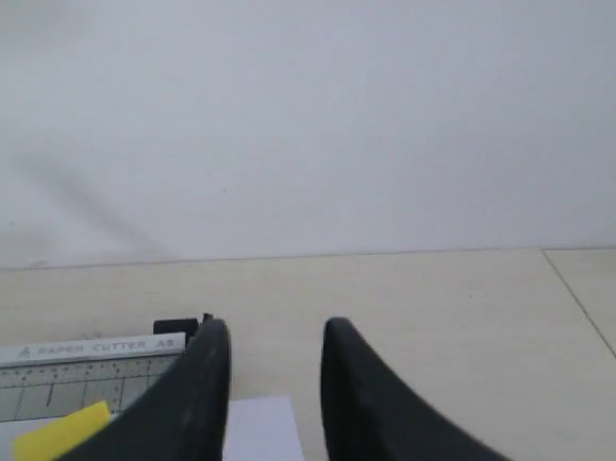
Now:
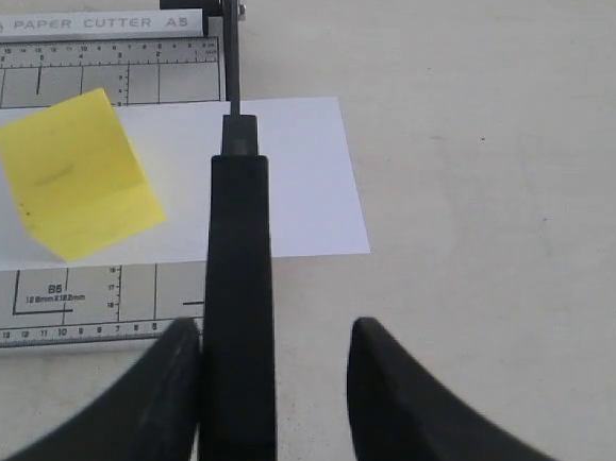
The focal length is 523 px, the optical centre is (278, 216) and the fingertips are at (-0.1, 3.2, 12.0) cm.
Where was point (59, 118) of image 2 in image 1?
[66, 427]
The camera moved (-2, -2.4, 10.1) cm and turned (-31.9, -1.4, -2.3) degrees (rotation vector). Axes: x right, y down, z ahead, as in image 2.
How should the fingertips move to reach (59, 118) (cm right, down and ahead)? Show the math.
In image 1: (66, 427)
Lens distortion: small
With the camera's turn undone = (66, 427) rotated by (31.9, 1.4, 2.3) degrees = (90, 116)
Disparity in x = 90 - 59 = 31 px
Pixels from centre = 90 - 278 = -188 px
Depth = (focal length * move right - pixels from centre * move ahead) / disparity = (523 * (-2) - (-188) * 10.1) / 31 = (-1046 - (-1898.8)) / 31 = 852.8 / 31 = 27.5 cm
Right of the camera = (x - centre x) * depth / focal length = (59 - 278) * 27.5 / 523 = -11.5 cm
Down from the camera = (y - centre y) * depth / focal length = (118 - 216) * 27.5 / 523 = -5.2 cm
Offset = (right, down, depth) - fingertips = (-11.5, -5.2, 27.5) - (-0.1, 3.2, 12.0) = (-11.4, -8.4, 15.5) cm
Is that point where the fingertips would close? no
